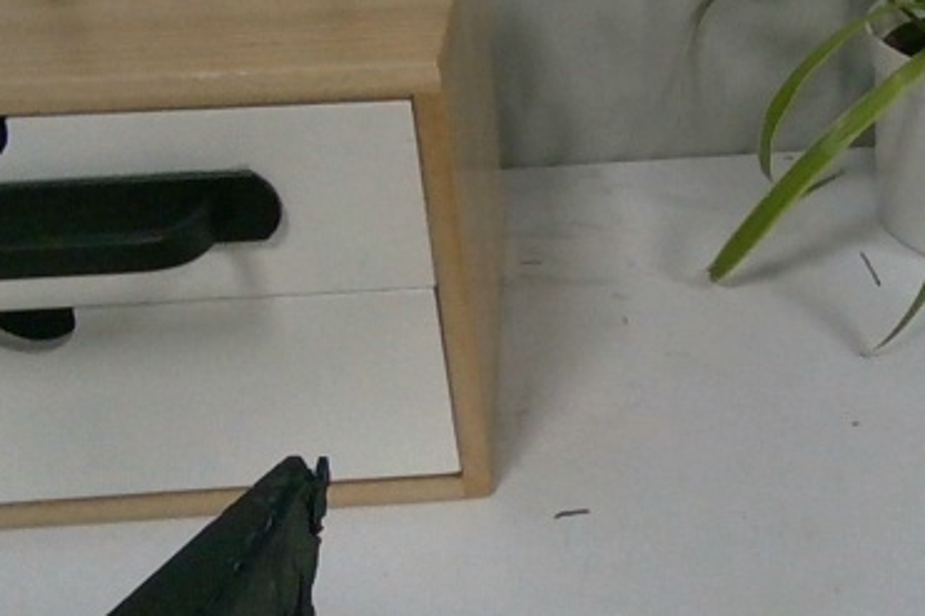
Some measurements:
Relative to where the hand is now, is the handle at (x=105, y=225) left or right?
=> Left
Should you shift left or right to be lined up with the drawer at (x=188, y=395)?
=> Left
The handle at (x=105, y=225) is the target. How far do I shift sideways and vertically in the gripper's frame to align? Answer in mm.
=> Left 184 mm / down 101 mm
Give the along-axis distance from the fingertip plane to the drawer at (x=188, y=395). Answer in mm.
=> 251 mm
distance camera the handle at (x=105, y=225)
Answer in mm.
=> 348 mm
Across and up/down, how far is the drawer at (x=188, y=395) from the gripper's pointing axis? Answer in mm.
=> Left 183 mm / down 196 mm
